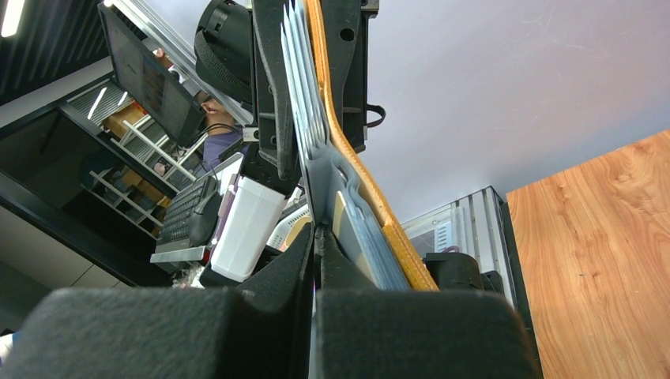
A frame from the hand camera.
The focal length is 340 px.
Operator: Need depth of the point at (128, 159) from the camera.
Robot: The point at (128, 159) sits about 4.04m away.
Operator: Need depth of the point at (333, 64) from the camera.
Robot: The point at (333, 64) sits about 0.16m away.
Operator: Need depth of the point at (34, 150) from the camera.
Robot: The point at (34, 150) sits about 3.65m away.
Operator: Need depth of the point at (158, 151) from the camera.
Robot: The point at (158, 151) sits about 4.00m away.
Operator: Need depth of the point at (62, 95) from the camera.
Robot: The point at (62, 95) sits about 3.72m away.
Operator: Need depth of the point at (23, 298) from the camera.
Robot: The point at (23, 298) sits about 3.46m away.
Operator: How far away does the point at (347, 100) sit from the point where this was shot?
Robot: Close to 0.20m.
